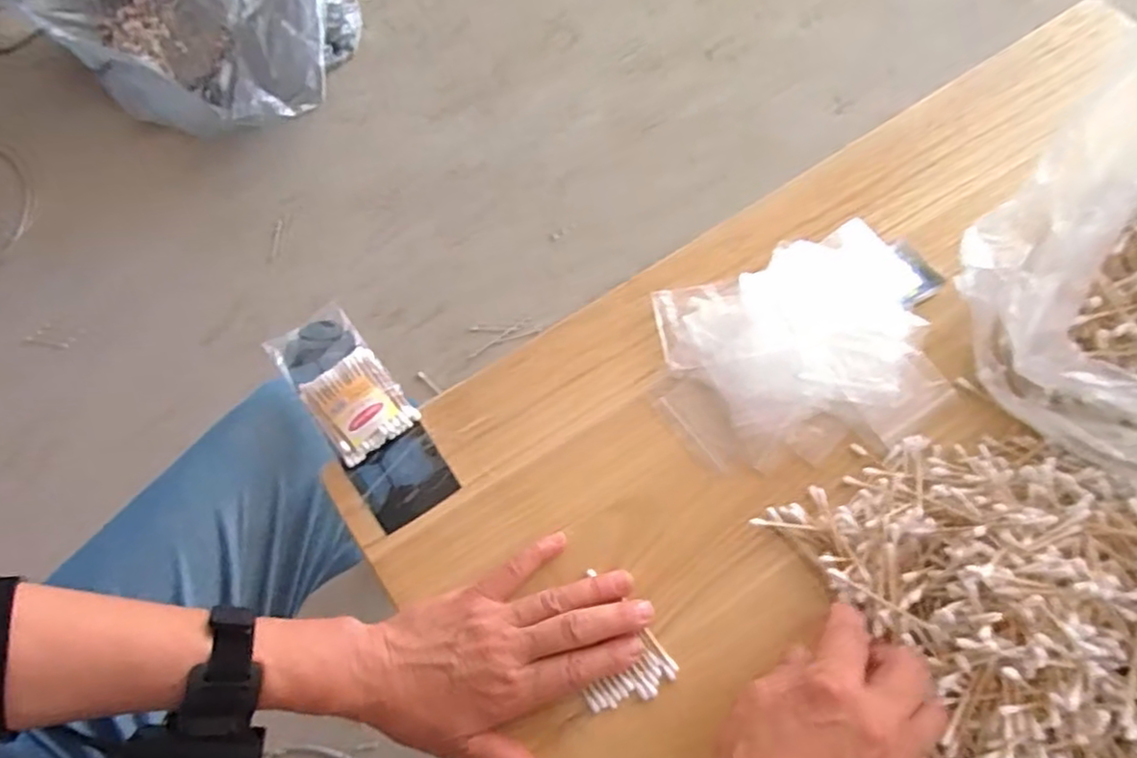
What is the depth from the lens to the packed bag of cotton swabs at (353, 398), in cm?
51.0
